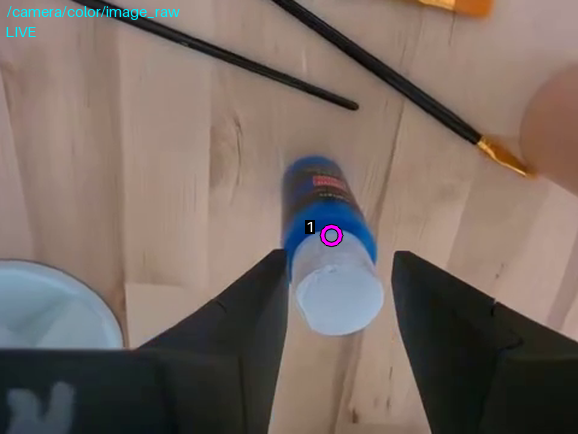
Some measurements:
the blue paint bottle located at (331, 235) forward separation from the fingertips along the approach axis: 0.01 m
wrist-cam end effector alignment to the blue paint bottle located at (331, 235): 0.00 m left, 0.01 m up
